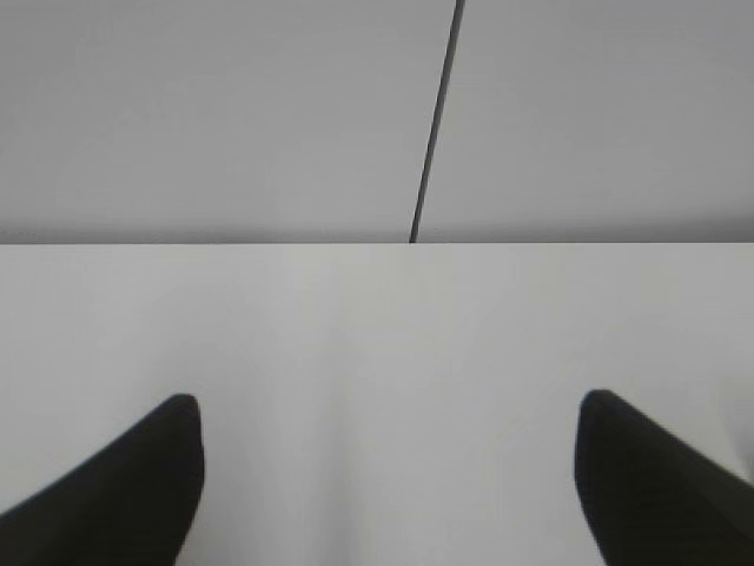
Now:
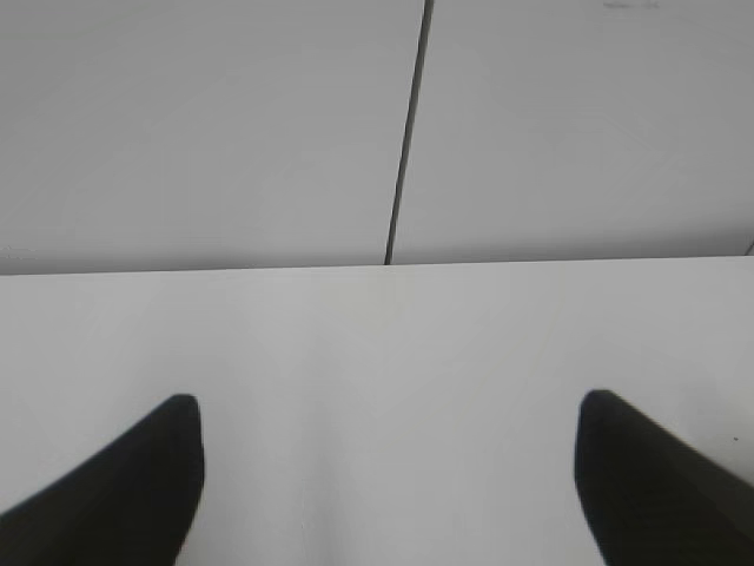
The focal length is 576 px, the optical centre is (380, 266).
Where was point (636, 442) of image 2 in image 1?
on the gripper
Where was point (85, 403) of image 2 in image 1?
[99, 377]
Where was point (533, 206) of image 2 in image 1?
[569, 184]
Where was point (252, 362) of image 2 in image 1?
[271, 340]
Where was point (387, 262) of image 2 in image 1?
[412, 239]
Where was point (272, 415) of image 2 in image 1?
[291, 396]
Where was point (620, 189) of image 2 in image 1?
[663, 167]
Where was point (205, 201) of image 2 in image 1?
[225, 170]
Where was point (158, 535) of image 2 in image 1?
on the gripper
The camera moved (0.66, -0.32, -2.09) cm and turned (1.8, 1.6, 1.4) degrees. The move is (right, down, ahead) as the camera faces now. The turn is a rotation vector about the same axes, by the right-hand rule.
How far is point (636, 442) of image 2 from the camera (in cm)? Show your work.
Match in image 1: it moves with the camera, so can't triangulate
Depth by eye ≈ 9.5 cm
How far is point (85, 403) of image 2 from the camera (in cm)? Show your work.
Match in image 1: (99, 377)
Lens distortion: small
Corrected for the turn = (99, 377) rotated by (-1.8, -1.6, -1.4) degrees = (80, 405)
Shift in x = 80 - 85 = -5 px, too small to triangulate
Depth by eye ≈ 39.4 cm
